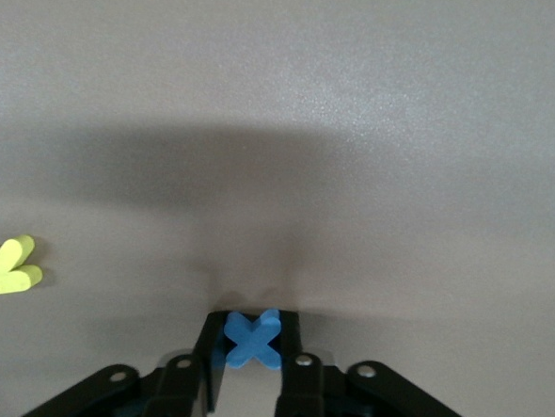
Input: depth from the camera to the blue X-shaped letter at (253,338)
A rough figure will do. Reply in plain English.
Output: From the viewpoint of this photo, the blue X-shaped letter at (253,338) is 15 cm away.
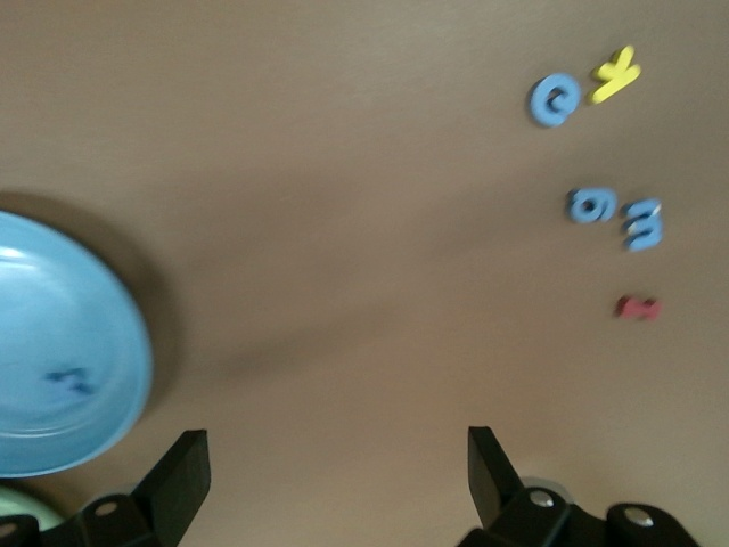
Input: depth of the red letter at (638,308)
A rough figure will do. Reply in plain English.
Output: From the viewpoint of this photo, the red letter at (638,308) is 35 cm away.
